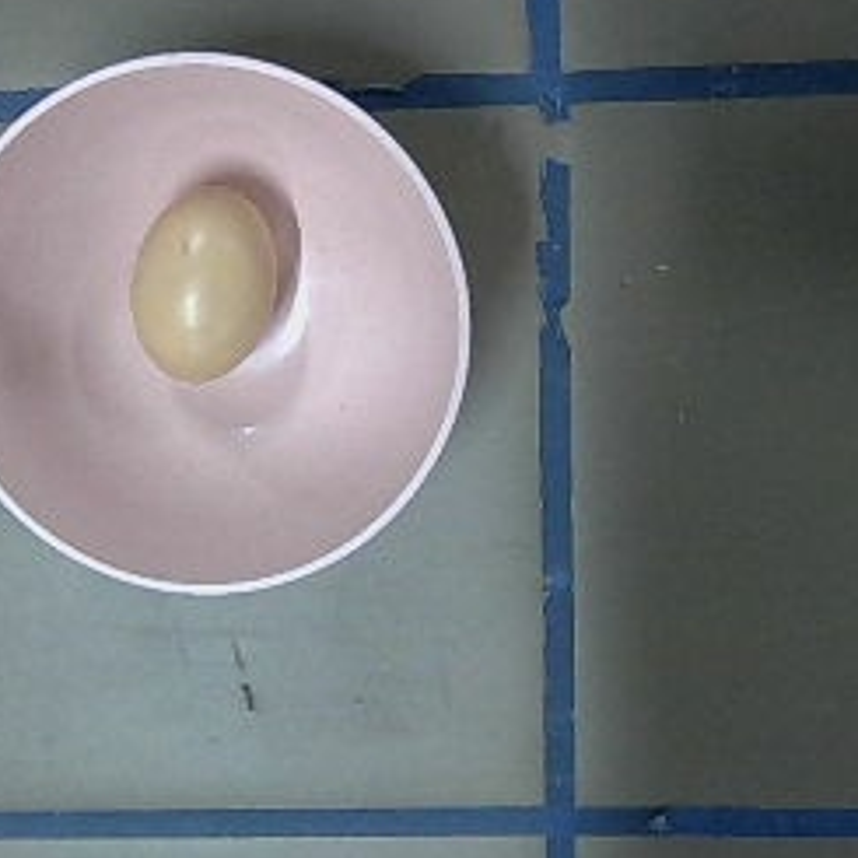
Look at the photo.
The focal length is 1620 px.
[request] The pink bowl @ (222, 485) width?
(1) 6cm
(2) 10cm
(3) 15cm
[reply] (3) 15cm
